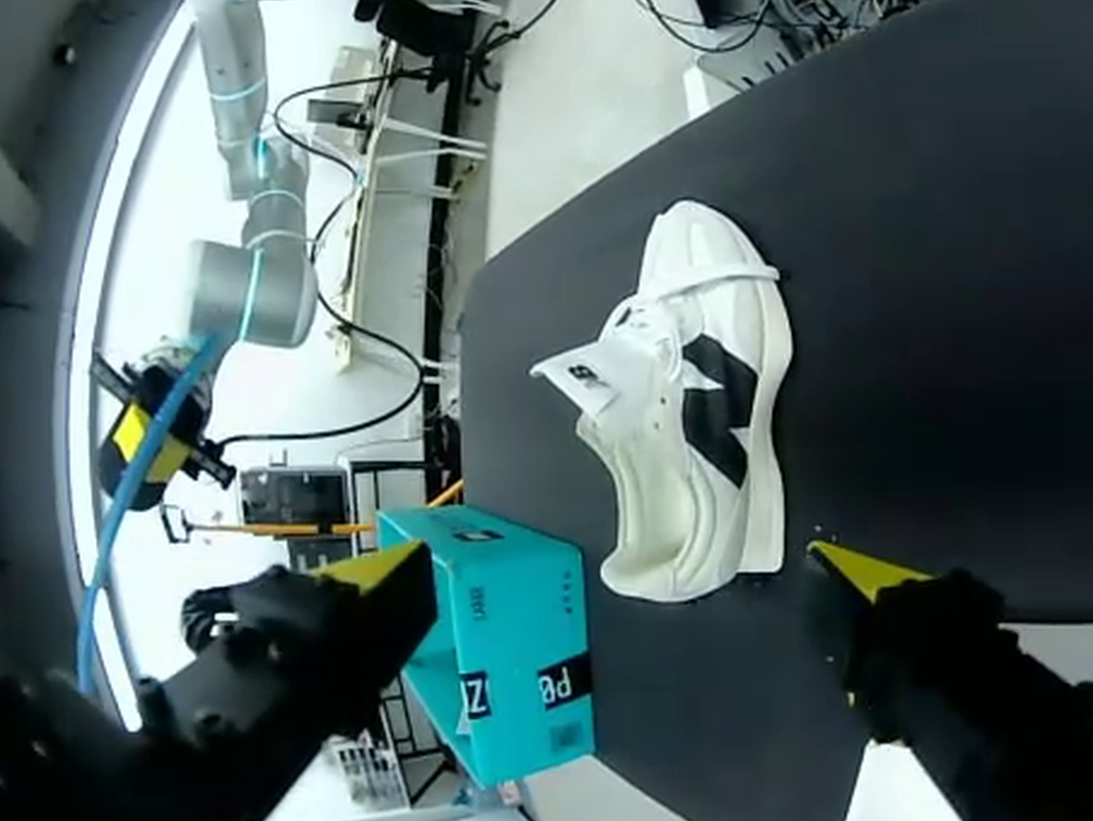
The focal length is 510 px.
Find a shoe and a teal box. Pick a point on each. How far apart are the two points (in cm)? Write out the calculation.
Shoe: at (674, 389), depth ≈ 31.6 cm
Teal box: at (500, 667), depth ≈ 45.9 cm
Difference in the image plane ≈ 33.6 cm
Depth difference = 45.9 - 31.6 = 14.3 cm
Straight-line distance = sqrt(difference in the image plane^2 + depth difference^2) = sqrt(33.6^2 + 14.3^2) = 36.5 cm
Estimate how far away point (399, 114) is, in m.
3.118
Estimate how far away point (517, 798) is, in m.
2.373
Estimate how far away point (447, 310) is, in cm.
332.2
